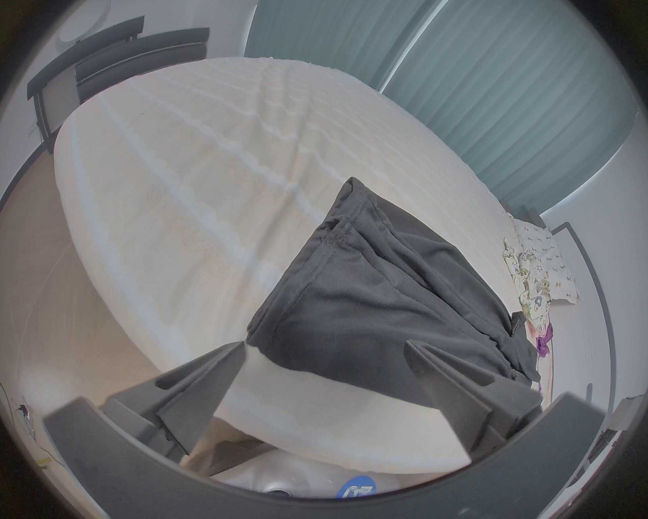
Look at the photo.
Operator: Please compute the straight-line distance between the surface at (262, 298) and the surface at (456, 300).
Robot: Approximately 0.221 metres.
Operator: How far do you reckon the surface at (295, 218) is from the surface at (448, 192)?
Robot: About 0.429 metres apart.
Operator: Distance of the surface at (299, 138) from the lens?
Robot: Depth: 0.212 metres.
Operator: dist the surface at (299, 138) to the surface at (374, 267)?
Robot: I get 0.201 metres.
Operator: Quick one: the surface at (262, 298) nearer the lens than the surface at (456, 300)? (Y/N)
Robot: Y
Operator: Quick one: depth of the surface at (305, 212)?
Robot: Somewhere near 0.158 metres.
